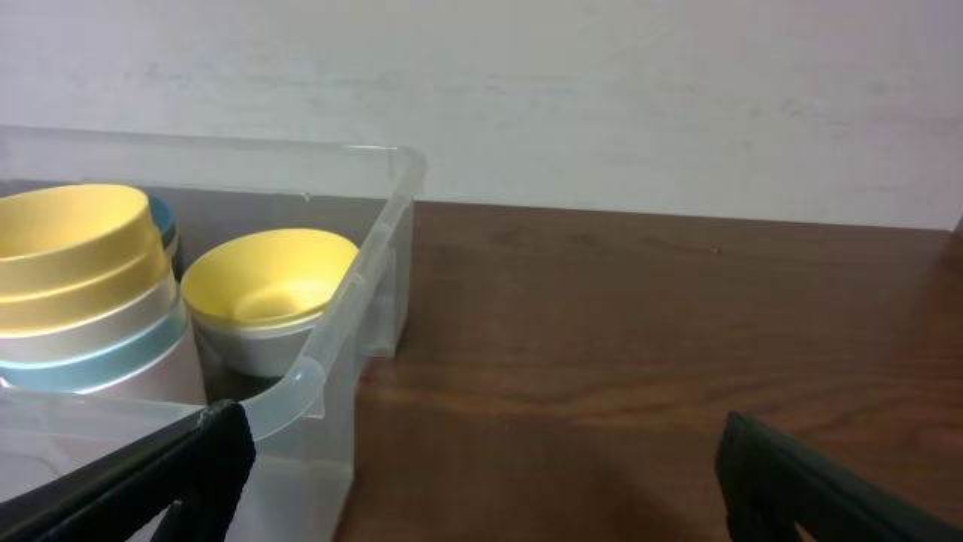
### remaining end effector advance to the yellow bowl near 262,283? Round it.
The axial distance from the jaws to the yellow bowl near 262,283 is 10 inches.

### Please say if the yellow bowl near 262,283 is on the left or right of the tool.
For alignment with the yellow bowl near 262,283, the direction of travel is left.

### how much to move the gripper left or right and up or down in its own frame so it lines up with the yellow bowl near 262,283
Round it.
In the end effector's frame, pointing the fingers straight at the yellow bowl near 262,283 calls for a shift of 6 inches to the left and 4 inches down.

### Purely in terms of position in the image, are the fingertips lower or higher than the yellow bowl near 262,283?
In the image, the fingertips appear lower than the yellow bowl near 262,283.

